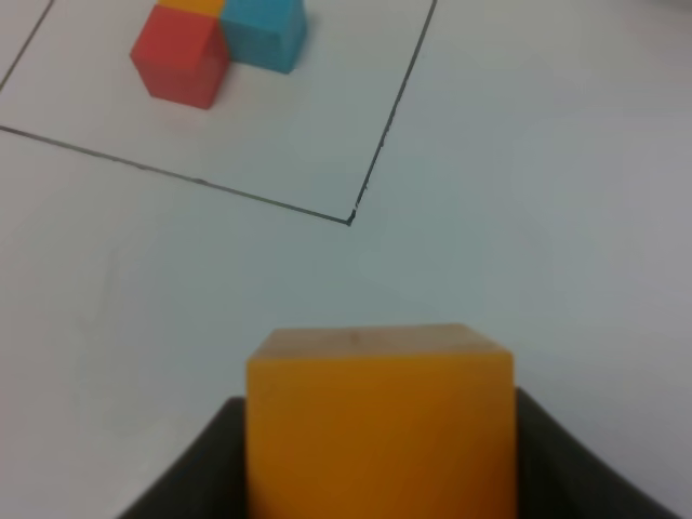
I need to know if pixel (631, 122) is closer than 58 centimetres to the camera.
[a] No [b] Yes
b
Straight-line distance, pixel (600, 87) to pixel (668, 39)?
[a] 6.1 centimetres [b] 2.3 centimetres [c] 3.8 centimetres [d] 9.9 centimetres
a
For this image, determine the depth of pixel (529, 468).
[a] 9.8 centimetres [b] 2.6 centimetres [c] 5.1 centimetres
a
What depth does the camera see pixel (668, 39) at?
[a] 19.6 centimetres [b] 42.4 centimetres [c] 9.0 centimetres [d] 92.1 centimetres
b
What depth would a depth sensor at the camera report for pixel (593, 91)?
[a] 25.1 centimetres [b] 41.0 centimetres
b
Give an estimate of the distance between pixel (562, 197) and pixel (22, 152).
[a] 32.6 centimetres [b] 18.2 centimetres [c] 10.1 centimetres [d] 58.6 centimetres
a
